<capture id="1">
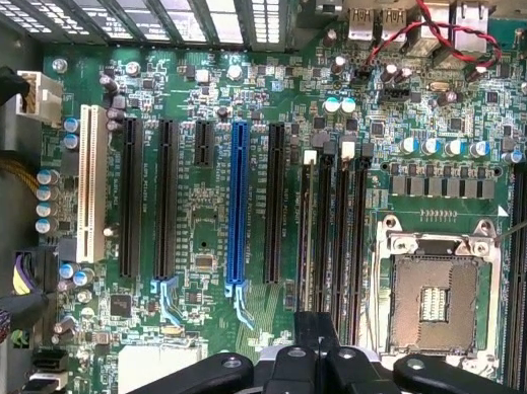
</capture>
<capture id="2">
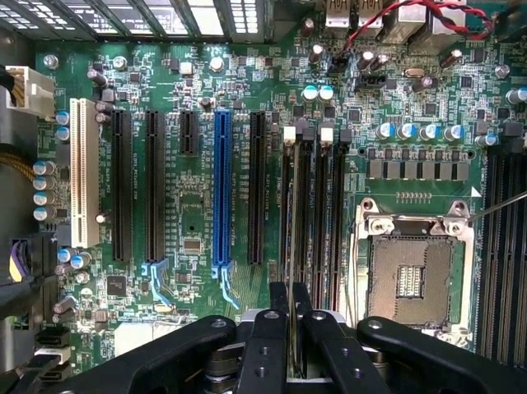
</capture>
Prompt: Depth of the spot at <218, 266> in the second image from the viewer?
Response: 7.5 inches

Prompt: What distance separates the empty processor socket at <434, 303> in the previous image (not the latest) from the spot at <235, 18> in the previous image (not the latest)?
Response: 7.5 inches

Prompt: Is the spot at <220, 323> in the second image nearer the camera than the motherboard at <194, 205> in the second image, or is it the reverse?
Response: the spot at <220, 323> in the second image

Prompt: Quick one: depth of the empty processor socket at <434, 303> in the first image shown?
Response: 8.9 inches

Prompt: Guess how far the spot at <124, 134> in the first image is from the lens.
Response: 8.9 inches

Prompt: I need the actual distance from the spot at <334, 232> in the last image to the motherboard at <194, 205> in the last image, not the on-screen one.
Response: 3.4 inches

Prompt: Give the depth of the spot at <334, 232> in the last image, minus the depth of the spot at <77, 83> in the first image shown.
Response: -1.6 inches

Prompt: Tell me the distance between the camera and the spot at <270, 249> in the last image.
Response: 7.9 inches

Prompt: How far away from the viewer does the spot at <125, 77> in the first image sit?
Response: 9.3 inches

